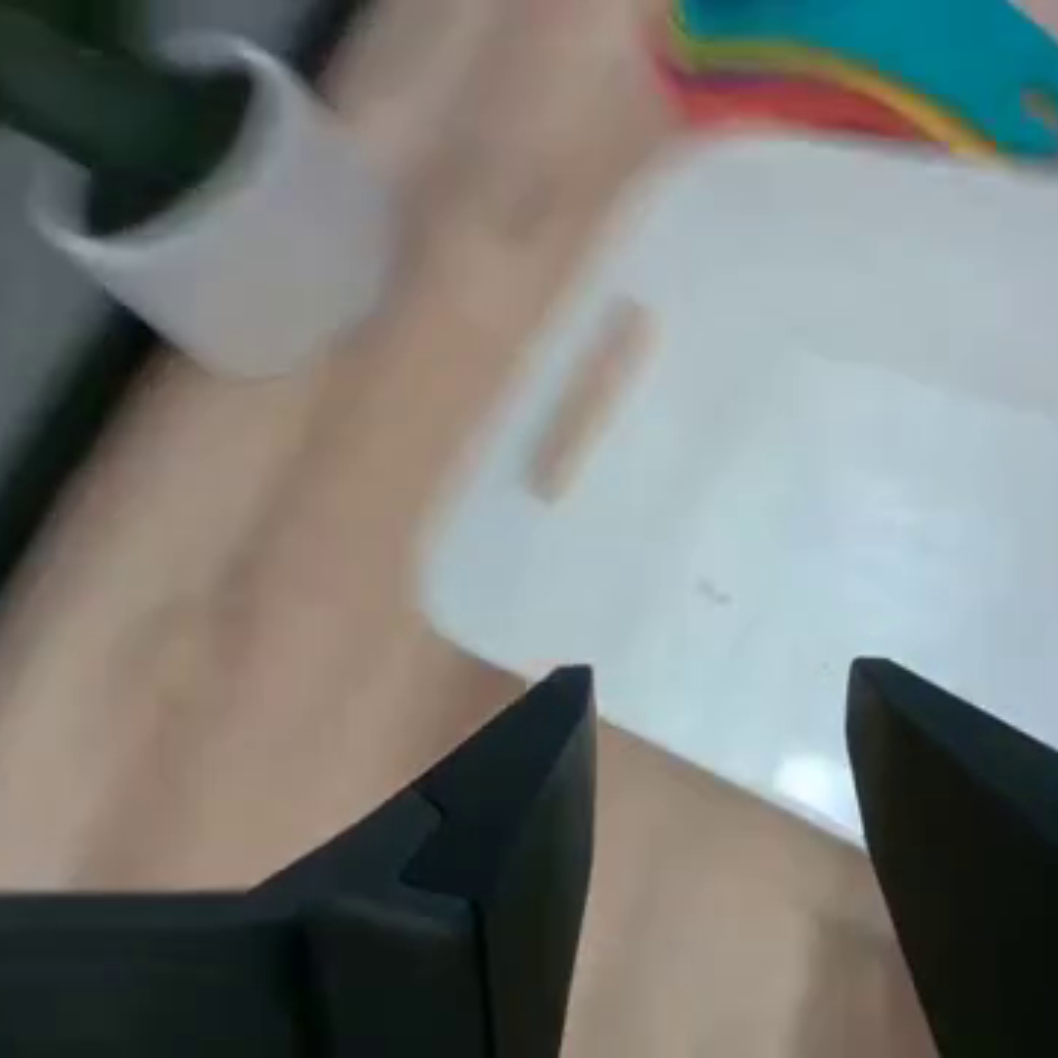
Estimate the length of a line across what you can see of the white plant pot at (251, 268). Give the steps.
Actual size ≈ 9.7 cm
Edge pixels: (139, 312), (331, 117)
Size in the image = √((331 − 139)² + (312 − 117)²) = 274 px
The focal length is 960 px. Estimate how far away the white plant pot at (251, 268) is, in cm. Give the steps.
Distance from the camera = focal length × actual size ÷ size in the image = 960 × 9.7 ÷ 274 = 34.0 cm
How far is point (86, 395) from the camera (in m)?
0.376
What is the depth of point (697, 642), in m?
0.259
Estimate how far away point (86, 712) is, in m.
0.323
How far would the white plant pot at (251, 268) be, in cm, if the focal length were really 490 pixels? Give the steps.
Distance from the camera = focal length × actual size ÷ size in the image = 490 × 9.7 ÷ 274 = 17.3 cm
